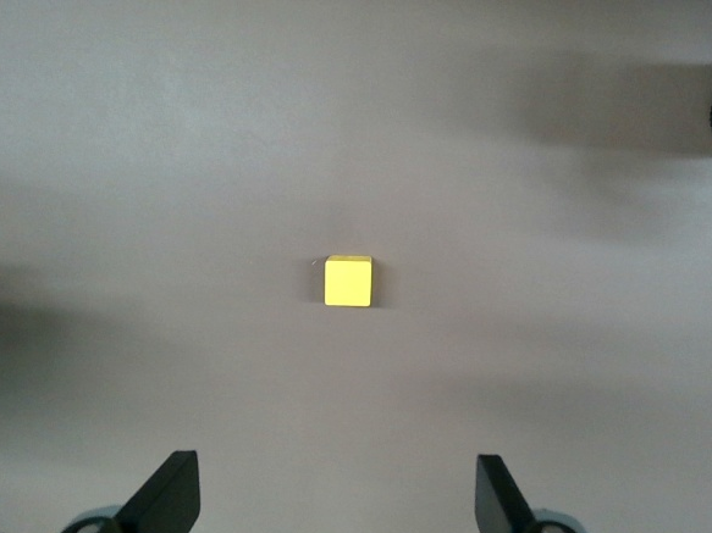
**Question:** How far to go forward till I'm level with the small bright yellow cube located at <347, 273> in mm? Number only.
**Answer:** 353

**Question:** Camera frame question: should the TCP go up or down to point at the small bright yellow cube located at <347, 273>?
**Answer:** up

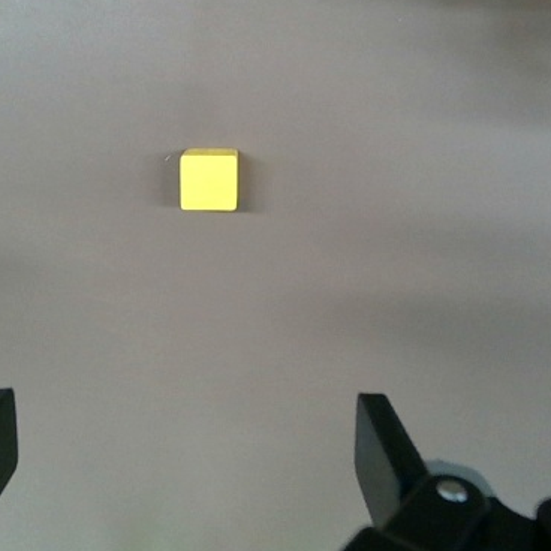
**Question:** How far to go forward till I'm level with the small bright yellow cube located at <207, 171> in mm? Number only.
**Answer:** 353

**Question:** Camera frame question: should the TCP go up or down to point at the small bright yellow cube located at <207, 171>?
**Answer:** up

